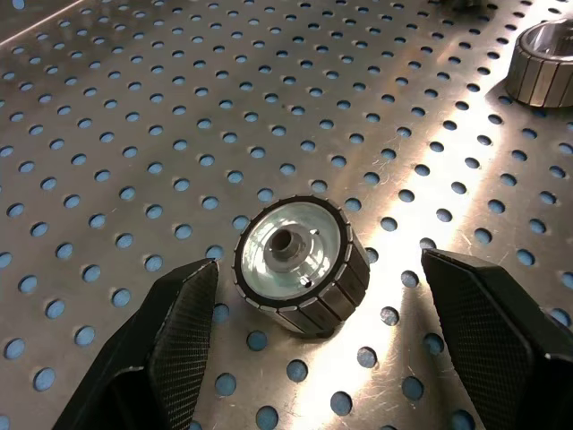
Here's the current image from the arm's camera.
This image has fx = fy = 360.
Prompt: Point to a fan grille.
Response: no fan grille visible

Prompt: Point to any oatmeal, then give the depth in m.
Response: oatmeal not visible

